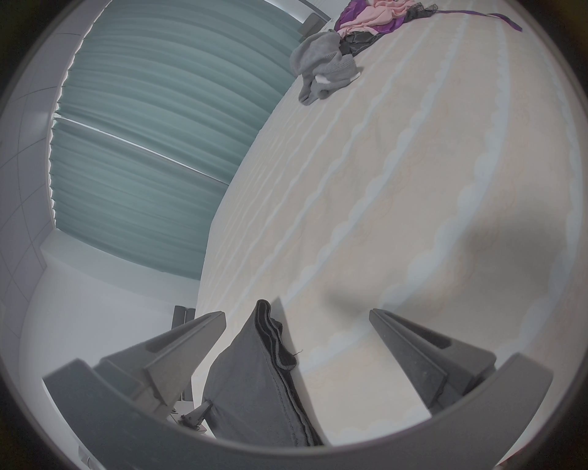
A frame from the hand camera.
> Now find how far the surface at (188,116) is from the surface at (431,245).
approx 66.9 inches
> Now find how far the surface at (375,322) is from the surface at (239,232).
approx 16.3 inches
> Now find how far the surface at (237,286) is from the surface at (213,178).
approx 58.1 inches
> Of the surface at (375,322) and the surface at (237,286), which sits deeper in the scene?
My answer is the surface at (237,286).
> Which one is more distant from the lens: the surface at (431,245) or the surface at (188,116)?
That's the surface at (188,116).
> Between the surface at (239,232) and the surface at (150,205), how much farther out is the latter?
by 36.4 inches
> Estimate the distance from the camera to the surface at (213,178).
That's 56.6 inches.
